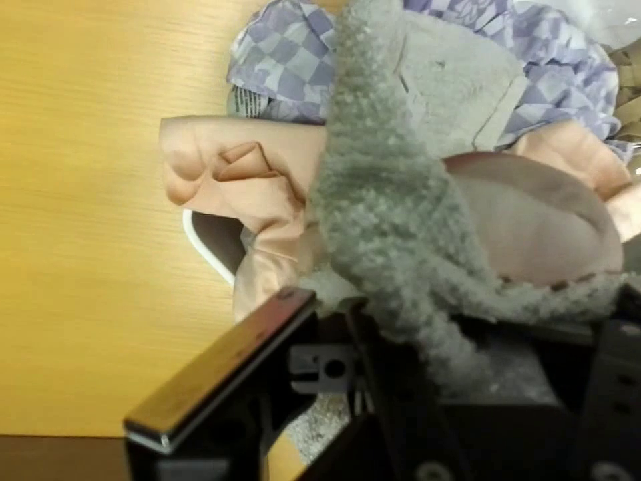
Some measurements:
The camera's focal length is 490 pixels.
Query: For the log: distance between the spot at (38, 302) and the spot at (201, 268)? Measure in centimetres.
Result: 16.3 centimetres.
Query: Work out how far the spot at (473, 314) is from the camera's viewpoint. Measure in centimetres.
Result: 12.4 centimetres.
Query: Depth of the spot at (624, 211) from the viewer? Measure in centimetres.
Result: 29.1 centimetres.
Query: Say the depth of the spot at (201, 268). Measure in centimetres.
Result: 47.8 centimetres.
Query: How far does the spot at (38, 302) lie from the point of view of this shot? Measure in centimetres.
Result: 48.0 centimetres.
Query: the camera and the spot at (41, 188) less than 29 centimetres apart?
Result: No.
